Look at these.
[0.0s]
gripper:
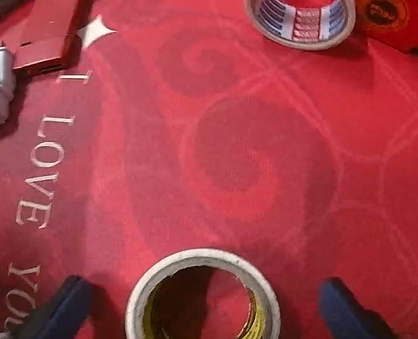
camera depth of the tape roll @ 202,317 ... 0.105 meters
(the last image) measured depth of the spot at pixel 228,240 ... 0.114 meters
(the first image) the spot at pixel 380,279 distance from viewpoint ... 0.110 meters
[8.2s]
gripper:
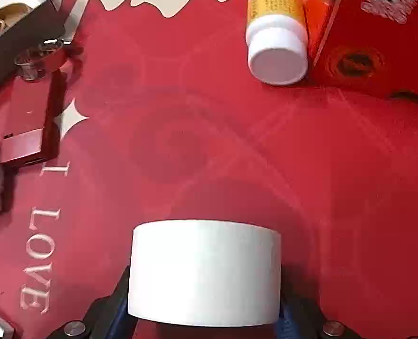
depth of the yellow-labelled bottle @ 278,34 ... 0.132 meters
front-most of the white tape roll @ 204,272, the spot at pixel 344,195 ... The white tape roll @ 204,272
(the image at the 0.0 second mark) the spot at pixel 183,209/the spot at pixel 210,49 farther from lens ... The spot at pixel 210,49
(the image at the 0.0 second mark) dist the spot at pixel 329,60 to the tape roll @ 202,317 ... 0.139 meters
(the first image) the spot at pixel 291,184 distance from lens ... 0.120 meters
